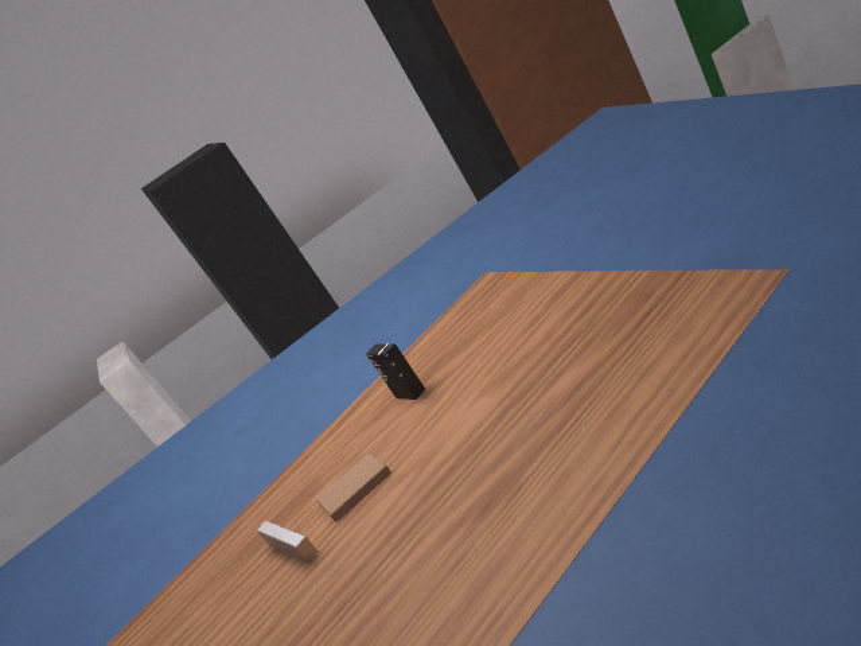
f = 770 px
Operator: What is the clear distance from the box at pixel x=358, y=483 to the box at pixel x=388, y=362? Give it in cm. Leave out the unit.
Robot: 7.1
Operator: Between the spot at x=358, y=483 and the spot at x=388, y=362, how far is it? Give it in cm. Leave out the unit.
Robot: 11.3
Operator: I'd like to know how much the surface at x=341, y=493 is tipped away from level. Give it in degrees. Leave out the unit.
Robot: 0
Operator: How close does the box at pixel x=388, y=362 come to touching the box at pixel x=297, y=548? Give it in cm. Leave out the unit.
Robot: 16.0
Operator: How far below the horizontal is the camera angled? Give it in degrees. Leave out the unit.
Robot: 24
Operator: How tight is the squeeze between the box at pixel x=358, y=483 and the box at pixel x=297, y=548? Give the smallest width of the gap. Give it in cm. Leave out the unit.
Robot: 2.7
